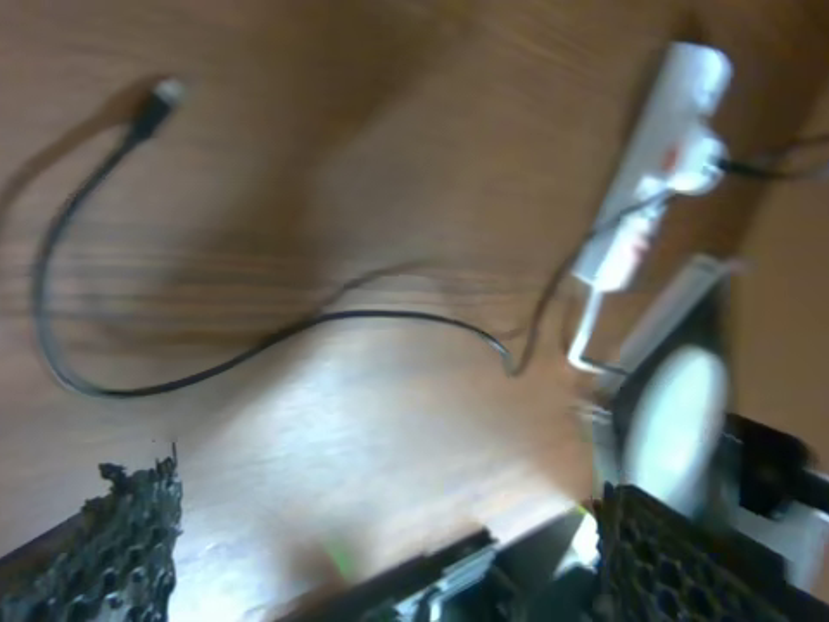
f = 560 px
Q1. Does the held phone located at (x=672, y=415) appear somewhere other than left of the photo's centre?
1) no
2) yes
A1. 2)

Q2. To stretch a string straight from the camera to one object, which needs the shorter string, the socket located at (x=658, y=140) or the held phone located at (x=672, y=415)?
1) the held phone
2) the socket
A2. 1)

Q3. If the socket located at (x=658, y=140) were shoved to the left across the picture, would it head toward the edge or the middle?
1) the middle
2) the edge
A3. 1)

